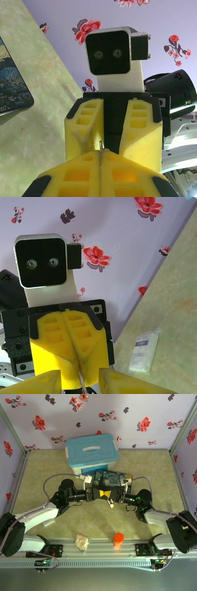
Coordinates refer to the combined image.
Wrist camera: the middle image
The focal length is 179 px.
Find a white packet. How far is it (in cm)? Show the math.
Location: (144, 350)
Edges: (138, 371), (149, 332)
Apparent size = √((149 − 138)² + (371 − 332)²) = 41 px
Actual size ≈ 10.4 cm
Distance = focal length × actual size / apparent size = 179 × 10.4 / 41 = 45.4 cm
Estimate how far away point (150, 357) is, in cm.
42.9
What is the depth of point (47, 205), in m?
0.686
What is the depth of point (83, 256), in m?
0.720
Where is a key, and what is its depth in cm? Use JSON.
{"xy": [83, 386], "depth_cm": 9.1}
